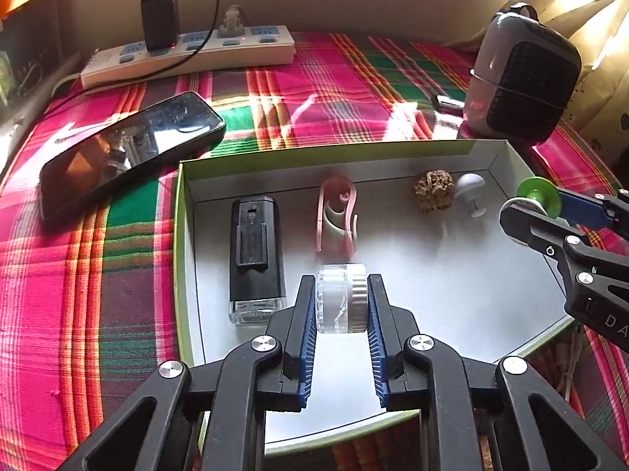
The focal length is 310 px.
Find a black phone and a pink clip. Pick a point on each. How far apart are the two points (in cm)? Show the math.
Black phone: pixel (125, 152), depth ≈ 18.1 cm
Pink clip: pixel (338, 192), depth ≈ 17.9 cm
Offset in the image plane ≈ 15.8 cm
Depth offset = 18.1 − 17.9 = 0.2 cm
Straight-line distance = √(offset in the image plane² + depth offset²) = √(15.8² + 0.2²) = 15.8 cm
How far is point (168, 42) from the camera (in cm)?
26.7
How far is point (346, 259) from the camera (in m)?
0.17
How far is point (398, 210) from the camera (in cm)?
19.9
